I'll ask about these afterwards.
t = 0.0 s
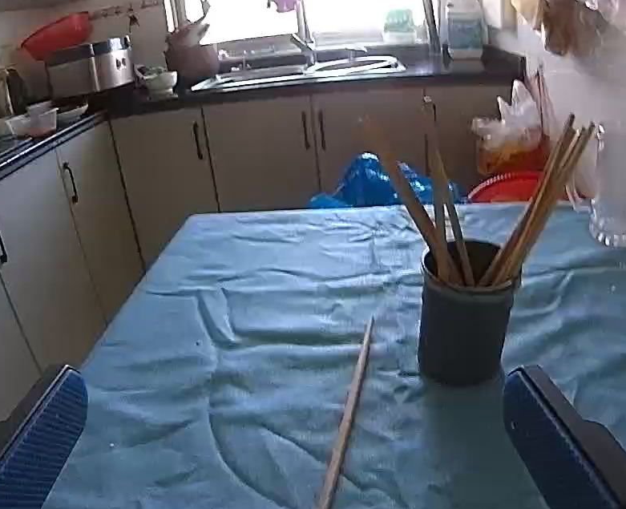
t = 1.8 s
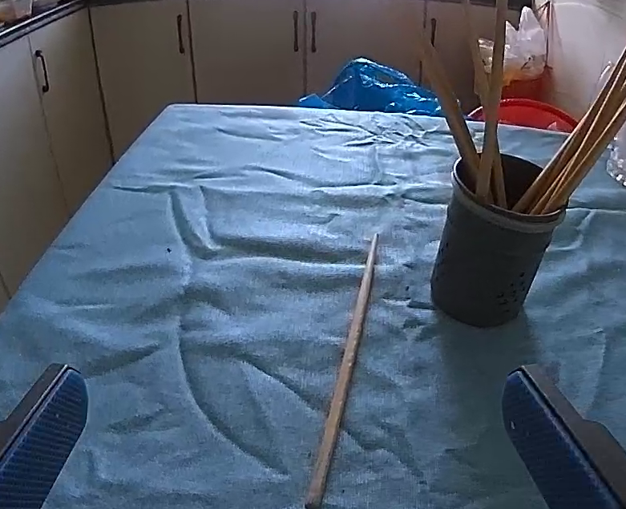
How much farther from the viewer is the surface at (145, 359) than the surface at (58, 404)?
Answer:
Around 0.208 m deeper.
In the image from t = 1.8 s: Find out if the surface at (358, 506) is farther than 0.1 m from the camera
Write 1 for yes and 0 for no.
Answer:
1
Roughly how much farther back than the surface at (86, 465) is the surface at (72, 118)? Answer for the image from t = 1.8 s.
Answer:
It's 1.157 m deeper.
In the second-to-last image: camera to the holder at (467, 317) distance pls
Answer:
Roughly 0.361 m from the viewpoint.
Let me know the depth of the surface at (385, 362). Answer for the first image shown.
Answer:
0.433 m or so.
